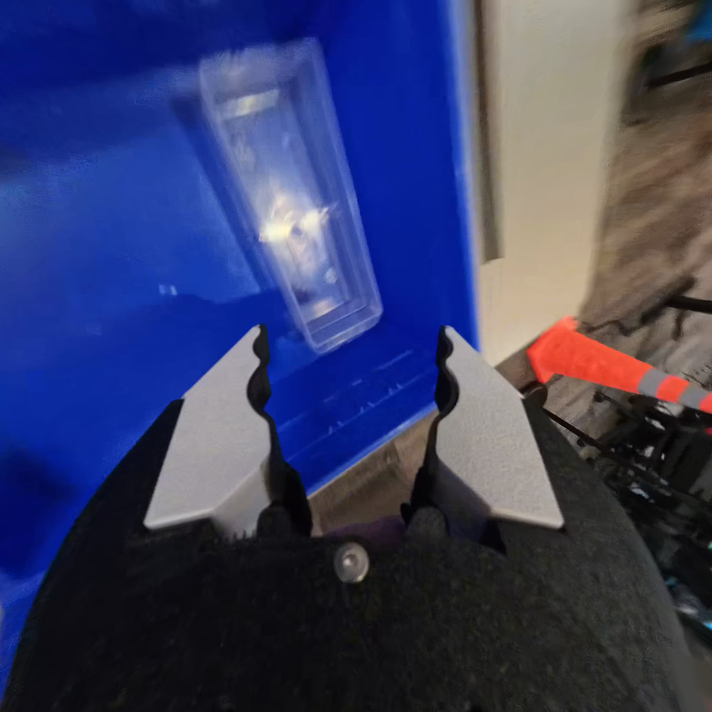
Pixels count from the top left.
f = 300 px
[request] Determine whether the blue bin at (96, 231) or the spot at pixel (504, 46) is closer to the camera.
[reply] The blue bin at (96, 231), it seems.
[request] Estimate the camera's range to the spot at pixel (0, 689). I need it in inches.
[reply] About 5.4 in from the camera.
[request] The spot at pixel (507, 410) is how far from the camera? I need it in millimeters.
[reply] It's 84 mm away.
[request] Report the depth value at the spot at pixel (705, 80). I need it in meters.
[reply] The spot at pixel (705, 80) sits about 1.337 m away.
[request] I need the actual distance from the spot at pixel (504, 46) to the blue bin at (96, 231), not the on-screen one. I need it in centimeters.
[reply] I'd say 30.2 cm.
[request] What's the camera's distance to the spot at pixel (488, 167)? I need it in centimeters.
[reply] The spot at pixel (488, 167) sits about 25.5 cm away.
